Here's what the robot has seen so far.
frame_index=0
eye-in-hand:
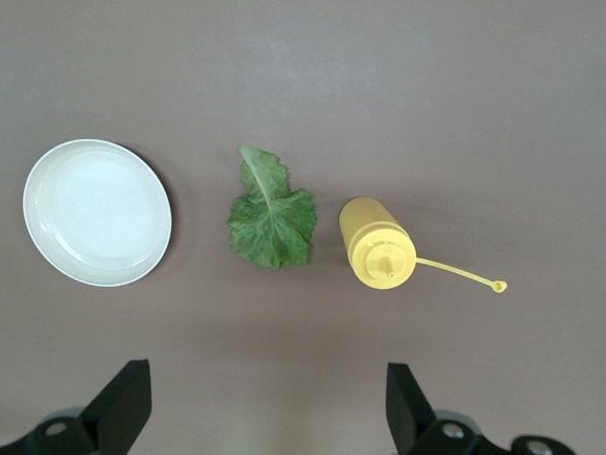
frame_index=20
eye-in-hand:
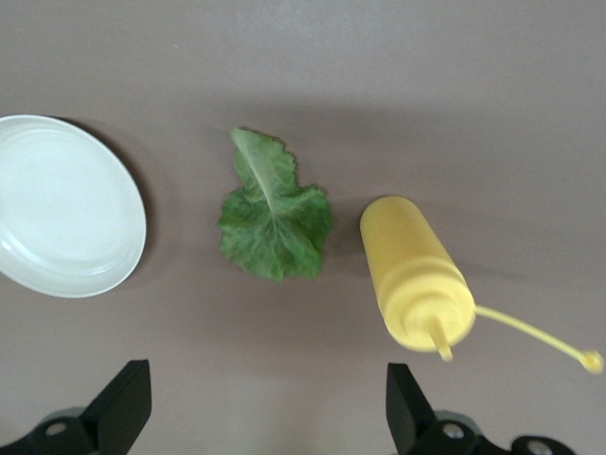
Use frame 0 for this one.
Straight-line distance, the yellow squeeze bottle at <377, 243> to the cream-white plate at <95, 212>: 15.5 inches.
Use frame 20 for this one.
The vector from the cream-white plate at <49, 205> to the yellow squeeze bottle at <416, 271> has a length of 15.2 inches.
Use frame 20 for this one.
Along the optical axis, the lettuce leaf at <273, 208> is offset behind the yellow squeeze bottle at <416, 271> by 5.2 inches.
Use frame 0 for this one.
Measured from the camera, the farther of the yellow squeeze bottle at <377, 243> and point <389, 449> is point <389, 449>.
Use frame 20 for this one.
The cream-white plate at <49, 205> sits 16.8 inches from the camera.
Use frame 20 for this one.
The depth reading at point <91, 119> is 15.4 inches.
